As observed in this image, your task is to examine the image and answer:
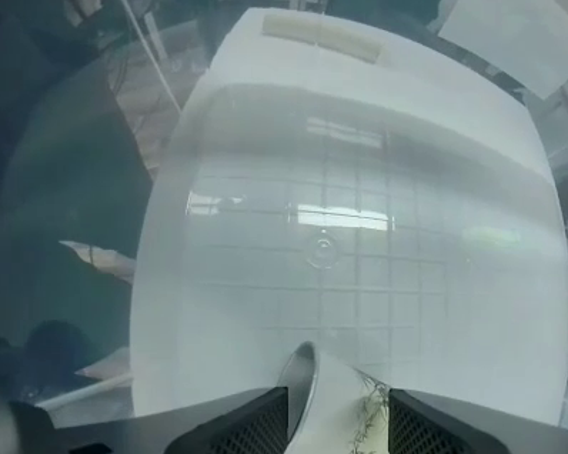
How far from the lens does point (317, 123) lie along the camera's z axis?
26.2cm

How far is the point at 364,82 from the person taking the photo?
27.3cm

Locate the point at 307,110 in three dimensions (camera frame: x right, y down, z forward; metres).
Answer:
(0.024, -0.147, 0.268)

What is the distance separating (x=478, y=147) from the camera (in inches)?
9.40

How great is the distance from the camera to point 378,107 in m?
0.262

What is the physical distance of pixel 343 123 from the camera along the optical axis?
260 millimetres

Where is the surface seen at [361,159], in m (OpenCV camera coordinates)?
(0.087, -0.083, 0.245)

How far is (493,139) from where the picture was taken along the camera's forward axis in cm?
24.1

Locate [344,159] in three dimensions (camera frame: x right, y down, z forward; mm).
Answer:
(67, -81, 247)

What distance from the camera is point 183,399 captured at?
188 mm

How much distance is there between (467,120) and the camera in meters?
0.251

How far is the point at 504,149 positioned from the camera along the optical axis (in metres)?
0.235
